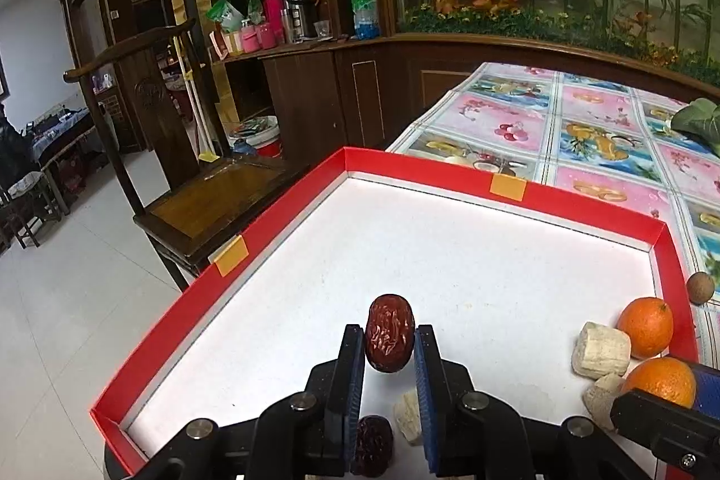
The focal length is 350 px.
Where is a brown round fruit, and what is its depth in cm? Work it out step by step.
Pixel: (391, 319)
Edges: (390, 294), (390, 372)
Size in pixels = 372 - 294 = 78 px
True size ≈ 2.8 cm
Distance = focal length · true size / size in pixels = 350 · 2.8 / 78 = 12.6 cm
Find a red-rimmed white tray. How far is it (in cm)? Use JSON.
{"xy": [506, 263], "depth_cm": 20.4}
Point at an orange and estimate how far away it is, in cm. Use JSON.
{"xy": [646, 319], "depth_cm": 13.3}
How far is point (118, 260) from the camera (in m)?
1.49
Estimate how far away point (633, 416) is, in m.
0.09
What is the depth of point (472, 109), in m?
0.41
